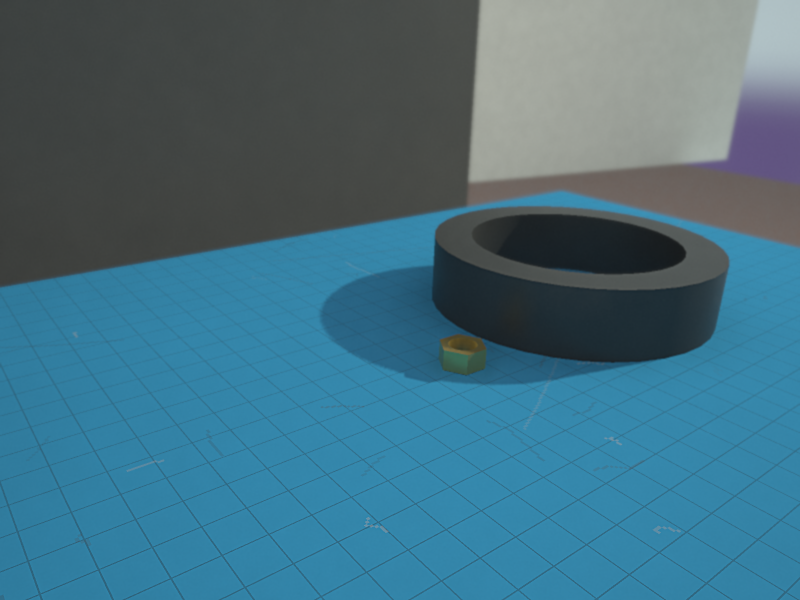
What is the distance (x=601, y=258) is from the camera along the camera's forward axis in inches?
11.12

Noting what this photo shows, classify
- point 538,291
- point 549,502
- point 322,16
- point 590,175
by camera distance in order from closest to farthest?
point 549,502, point 538,291, point 322,16, point 590,175

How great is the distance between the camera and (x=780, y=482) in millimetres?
153

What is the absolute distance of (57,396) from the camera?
0.180 metres

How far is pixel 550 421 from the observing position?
0.574 feet

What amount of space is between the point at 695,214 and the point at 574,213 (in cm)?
353.4

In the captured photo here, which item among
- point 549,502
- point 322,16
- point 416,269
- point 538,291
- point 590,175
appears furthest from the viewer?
point 590,175

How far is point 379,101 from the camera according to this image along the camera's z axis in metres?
0.450

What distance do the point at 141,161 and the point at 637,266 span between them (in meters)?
0.263

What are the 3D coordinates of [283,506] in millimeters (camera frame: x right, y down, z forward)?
(-24, 43, 141)

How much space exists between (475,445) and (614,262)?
14.5cm

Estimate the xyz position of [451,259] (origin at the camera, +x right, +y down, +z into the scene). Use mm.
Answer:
(17, -14, 227)

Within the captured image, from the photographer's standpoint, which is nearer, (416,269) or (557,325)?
(557,325)

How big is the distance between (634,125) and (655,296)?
15.670 ft

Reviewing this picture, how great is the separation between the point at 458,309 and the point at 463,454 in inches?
2.97

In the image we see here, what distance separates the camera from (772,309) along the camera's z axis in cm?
25.3

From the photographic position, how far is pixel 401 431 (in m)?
0.169

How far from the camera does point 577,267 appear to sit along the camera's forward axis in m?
0.288

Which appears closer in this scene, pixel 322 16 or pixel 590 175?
pixel 322 16

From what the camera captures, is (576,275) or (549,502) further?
(576,275)

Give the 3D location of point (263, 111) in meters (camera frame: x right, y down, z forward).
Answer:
(-0.081, -0.112, 0.401)

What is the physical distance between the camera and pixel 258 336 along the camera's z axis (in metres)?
0.218

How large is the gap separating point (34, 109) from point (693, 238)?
0.306 meters
